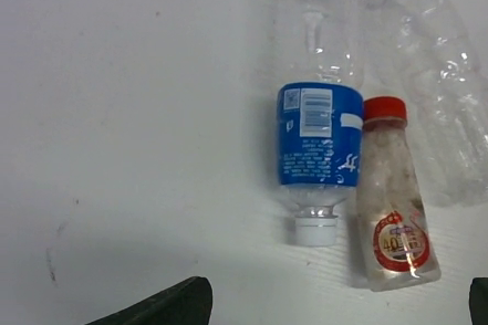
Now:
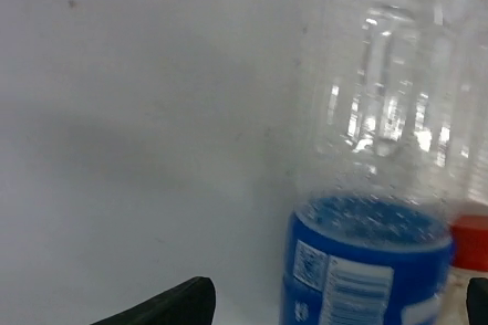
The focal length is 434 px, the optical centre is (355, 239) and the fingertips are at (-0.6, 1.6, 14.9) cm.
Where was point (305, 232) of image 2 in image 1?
[288, 85]
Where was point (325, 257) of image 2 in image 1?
[299, 90]
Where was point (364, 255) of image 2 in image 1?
[317, 85]
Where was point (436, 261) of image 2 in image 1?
[354, 94]
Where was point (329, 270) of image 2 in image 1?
[301, 95]
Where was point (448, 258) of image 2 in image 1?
[361, 97]
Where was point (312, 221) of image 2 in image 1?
[291, 82]
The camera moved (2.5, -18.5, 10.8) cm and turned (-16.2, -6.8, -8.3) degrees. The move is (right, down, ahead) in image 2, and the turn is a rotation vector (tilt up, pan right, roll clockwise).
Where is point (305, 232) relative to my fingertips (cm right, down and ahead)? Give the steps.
In image 1: (288, 85)
Lens distortion: small
With the camera's turn undone = (288, 85) rotated by (16.2, 6.8, 8.3) degrees = (370, -77)
Disparity in y = -77 − 232 = -309 px
Pixels from centre = -77 − 239 = -316 px
Depth = (focal length × move down − pixels from centre × move ahead) ÷ disparity = (434 × (-18.5) − (-316) × 10.8) ÷ (-309) = (-8029 − (-3412.8)) ÷ (-309) = -4616.2 ÷ (-309) = 14.9 cm
Right of the camera = (x − centre x) × depth ÷ focal length = (305 − 355) × 14.9 ÷ 434 = -1.7 cm
Down from the camera = (y − centre y) × depth ÷ focal length = (232 − 239) × 14.9 ÷ 434 = -0.2 cm
Offset = (right, down, depth) − fingertips = (-1.7, -0.2, 14.9) − (-0.6, 1.6, 14.9) = (-1.1, -1.8, 0.0) cm
Between the fingers? maybe
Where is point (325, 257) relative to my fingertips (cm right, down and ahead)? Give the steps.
In image 1: (299, 90)
Lens distortion: small
With the camera's turn undone = (299, 90) rotated by (16.2, 6.8, 8.3) degrees = (382, -69)
Disparity in y = -69 − 257 = -326 px
Pixels from centre = -69 − 239 = -308 px
Depth = (focal length × move down − pixels from centre × move ahead) ÷ disparity = (434 × (-18.5) − (-308) × 10.8) ÷ (-326) = (-8029 − (-3326.4)) ÷ (-326) = -4702.6 ÷ (-326) = 14.4 cm
Right of the camera = (x − centre x) × depth ÷ focal length = (325 − 355) × 14.4 ÷ 434 = -1.0 cm
Down from the camera = (y − centre y) × depth ÷ focal length = (257 − 239) × 14.4 ÷ 434 = 0.6 cm
Offset = (right, down, depth) − fingertips = (-1.0, 0.6, 14.4) − (-0.6, 1.6, 14.9) = (-0.4, -1.0, -0.5) cm
Between the fingers? maybe
